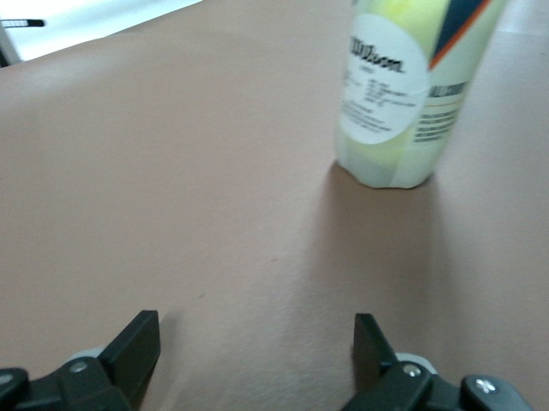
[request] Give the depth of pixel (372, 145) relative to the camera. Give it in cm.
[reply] 20.2
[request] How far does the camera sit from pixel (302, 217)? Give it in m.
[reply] 0.207
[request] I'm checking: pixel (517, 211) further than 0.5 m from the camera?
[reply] No.
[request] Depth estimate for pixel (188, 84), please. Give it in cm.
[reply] 34.8
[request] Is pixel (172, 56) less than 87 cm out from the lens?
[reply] Yes.
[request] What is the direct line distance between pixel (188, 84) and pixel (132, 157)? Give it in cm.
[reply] 13.4
